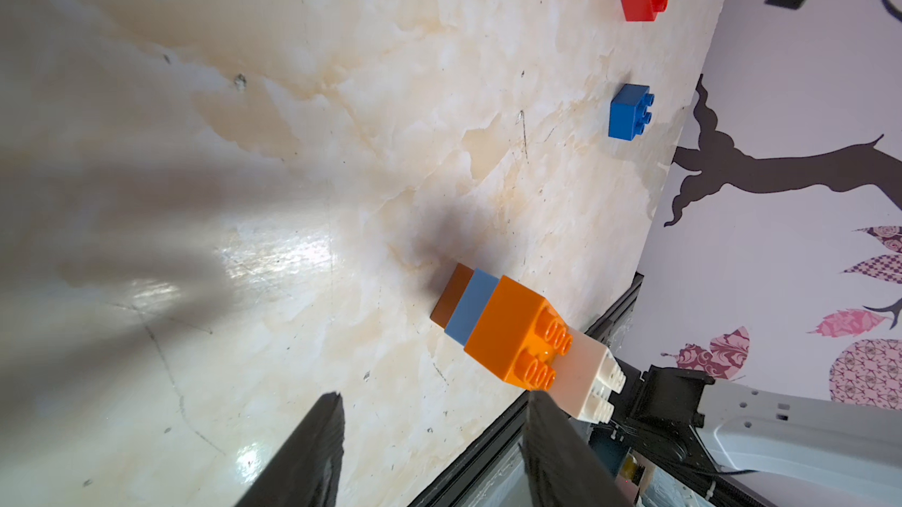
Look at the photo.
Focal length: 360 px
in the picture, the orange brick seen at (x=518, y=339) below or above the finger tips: above
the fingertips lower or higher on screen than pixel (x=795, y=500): higher
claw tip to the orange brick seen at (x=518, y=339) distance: 4.6 cm
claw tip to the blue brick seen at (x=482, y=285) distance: 5.8 cm
